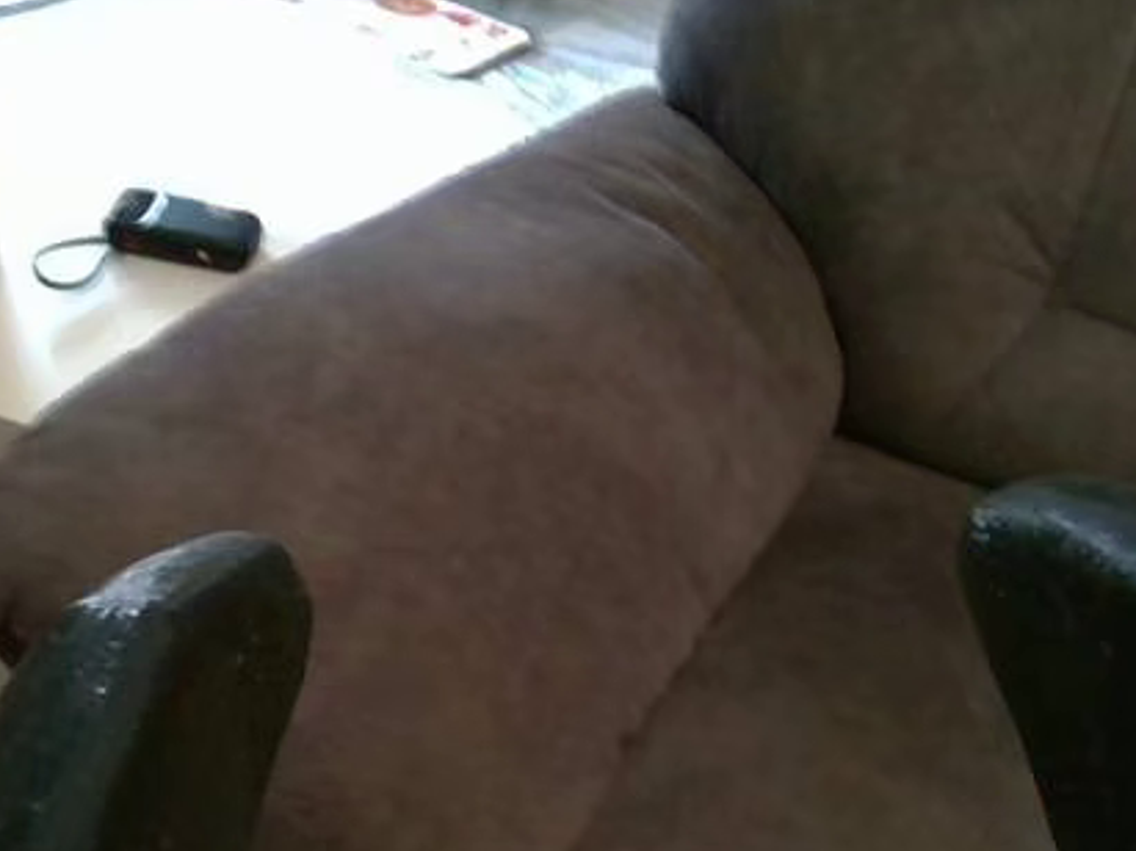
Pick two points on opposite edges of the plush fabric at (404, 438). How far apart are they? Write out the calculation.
Real size ≈ 25.6 cm
Edge pixels: (245, 289), (665, 684)
Apparent size = √((665 - 245)² + (684 - 289)²) = 577 px
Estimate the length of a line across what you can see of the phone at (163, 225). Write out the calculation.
Real size ≈ 12.1 cm
Edge pixels: (110, 215), (259, 245)
Apparent size = √((259 - 110)² + (245 - 215)²) = 152 px
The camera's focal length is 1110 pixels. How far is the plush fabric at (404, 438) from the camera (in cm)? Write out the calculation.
Depth = focal length × real size / apparent size = 1110 × 25.6 / 577 = 49.2 cm
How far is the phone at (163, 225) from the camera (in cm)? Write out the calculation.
Depth = focal length × real size / apparent size = 1110 × 12.1 / 152 = 88.4 cm
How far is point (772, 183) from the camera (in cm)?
71.8
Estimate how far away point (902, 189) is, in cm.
68.2
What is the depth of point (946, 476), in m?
0.732
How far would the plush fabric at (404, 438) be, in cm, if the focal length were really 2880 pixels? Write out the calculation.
Depth = focal length × real size / apparent size = 2880 × 25.6 / 577 = 127.8 cm
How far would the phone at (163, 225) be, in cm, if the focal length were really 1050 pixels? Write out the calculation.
Depth = focal length × real size / apparent size = 1050 × 12.1 / 152 = 83.6 cm
